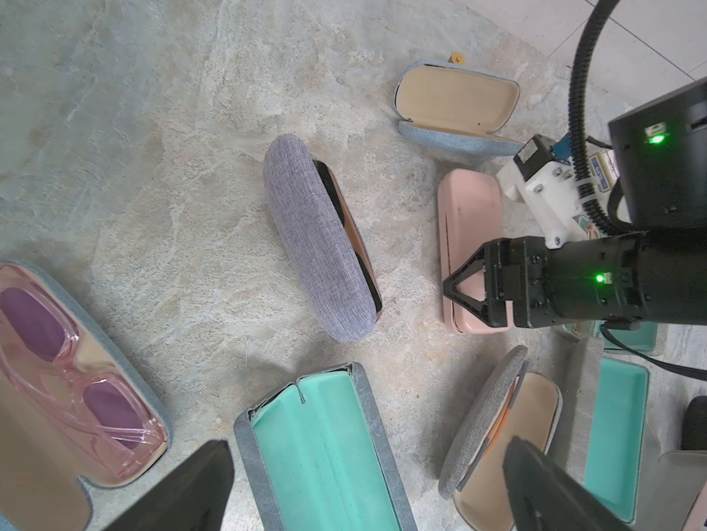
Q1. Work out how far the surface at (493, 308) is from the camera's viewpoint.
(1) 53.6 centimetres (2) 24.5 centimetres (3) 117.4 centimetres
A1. 2

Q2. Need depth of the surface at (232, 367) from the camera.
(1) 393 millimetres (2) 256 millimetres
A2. 2

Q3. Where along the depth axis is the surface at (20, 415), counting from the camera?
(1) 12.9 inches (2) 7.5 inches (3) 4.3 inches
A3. 2

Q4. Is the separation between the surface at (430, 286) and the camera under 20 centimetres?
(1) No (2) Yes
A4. 1

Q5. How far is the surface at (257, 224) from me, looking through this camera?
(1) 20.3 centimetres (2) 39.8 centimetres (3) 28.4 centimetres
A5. 3

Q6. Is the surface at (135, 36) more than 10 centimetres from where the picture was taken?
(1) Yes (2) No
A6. 1

